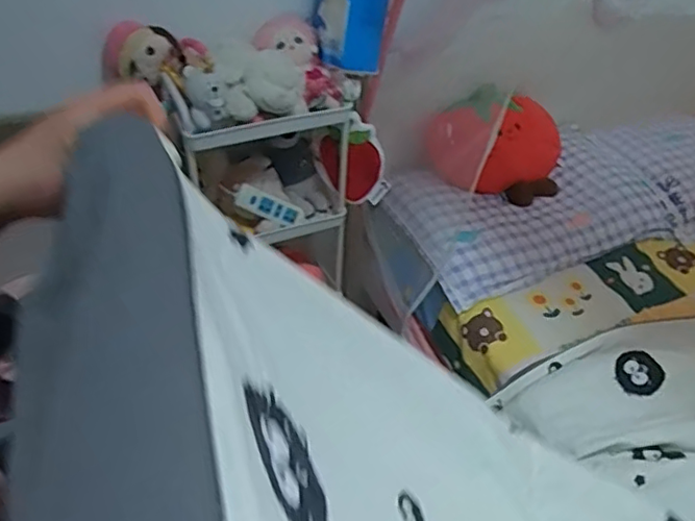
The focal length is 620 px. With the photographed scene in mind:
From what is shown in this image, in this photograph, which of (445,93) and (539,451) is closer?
(539,451)

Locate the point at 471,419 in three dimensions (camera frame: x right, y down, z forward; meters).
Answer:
(0.111, 0.143, 0.559)

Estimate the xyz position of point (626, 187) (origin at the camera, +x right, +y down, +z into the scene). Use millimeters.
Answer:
(717, -189, 1589)

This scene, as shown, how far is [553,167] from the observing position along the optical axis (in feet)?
5.333

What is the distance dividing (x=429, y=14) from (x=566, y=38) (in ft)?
1.571

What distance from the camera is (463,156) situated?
119.8cm

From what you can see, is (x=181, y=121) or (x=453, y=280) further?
(x=453, y=280)

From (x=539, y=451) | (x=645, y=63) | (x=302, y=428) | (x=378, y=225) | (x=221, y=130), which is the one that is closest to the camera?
(x=302, y=428)

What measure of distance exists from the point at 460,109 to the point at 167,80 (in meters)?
0.764

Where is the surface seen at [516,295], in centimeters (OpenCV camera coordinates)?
(36.8, 7.6, 135.1)

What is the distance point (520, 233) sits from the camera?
4.793ft

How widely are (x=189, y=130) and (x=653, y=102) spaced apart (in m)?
1.372

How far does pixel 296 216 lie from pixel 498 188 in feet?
1.712

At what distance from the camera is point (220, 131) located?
45.13 inches

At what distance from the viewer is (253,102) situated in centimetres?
113.9

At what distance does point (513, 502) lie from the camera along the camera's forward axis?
1.869 ft

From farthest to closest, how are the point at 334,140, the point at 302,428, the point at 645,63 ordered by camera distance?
1. the point at 645,63
2. the point at 334,140
3. the point at 302,428

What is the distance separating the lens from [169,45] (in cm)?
112.9

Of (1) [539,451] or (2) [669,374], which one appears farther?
(2) [669,374]

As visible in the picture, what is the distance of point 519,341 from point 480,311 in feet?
0.341

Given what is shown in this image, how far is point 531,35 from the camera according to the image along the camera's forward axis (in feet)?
4.862

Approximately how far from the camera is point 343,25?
121.6 cm

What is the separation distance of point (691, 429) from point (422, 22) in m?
0.915
